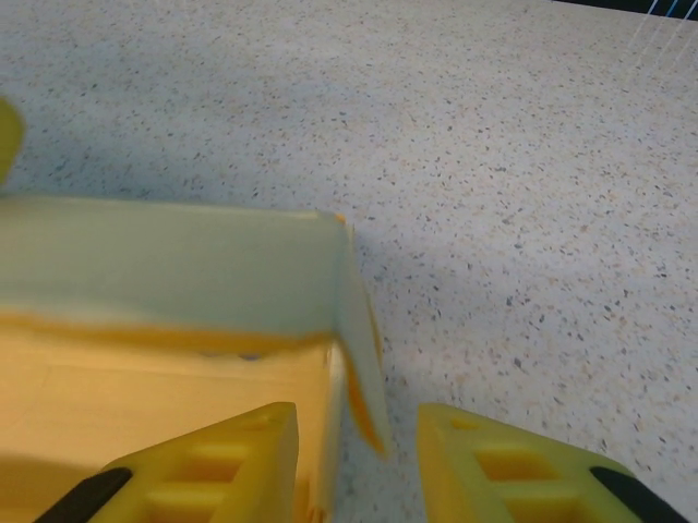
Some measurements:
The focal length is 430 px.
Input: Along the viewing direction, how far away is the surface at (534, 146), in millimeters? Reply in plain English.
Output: The estimated depth of the surface at (534, 146) from the camera is 277 millimeters.
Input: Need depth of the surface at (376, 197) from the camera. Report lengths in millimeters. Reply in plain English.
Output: The z-distance from the camera to the surface at (376, 197) is 239 millimeters.
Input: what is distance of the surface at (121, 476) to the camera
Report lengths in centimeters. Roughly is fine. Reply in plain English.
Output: In this image, the depth of the surface at (121, 476) is roughly 6 centimeters.
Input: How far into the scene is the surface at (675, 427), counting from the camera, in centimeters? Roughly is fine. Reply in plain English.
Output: The surface at (675, 427) sits 17 centimeters from the camera.
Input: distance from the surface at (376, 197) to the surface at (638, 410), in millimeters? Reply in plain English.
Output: The actual distance between the surface at (376, 197) and the surface at (638, 410) is close to 156 millimeters.
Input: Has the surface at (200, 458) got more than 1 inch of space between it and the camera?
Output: Yep.
